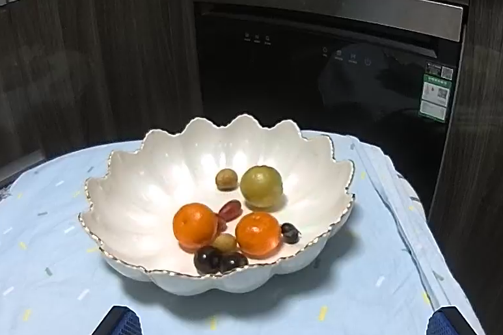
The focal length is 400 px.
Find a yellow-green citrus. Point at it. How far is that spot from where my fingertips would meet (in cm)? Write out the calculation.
Where the fingertips would meet: pixel (286, 305), depth ≈ 12.9 cm
Yellow-green citrus: pixel (263, 187), depth ≈ 43.2 cm
Forward = object depth − fingertip depth = 43.2 − 12.9 = 30.3 cm
Right of the fingertips ≈ -2.2 cm
Down from the fingertips ≈ -4.5 cm
Total distance = √(forward² + right² + down²) = √(30.3² + (-2.2)² + (-4.5)²) = 30.7 cm
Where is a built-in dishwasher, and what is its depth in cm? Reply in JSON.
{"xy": [329, 67], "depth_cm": 65.0}
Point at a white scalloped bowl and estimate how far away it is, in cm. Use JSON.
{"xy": [148, 197], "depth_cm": 46.3}
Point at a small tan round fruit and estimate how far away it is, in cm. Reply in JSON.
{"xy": [226, 179], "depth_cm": 47.9}
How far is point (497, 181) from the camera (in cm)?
52.7
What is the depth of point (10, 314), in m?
0.323
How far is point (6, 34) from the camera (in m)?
0.561
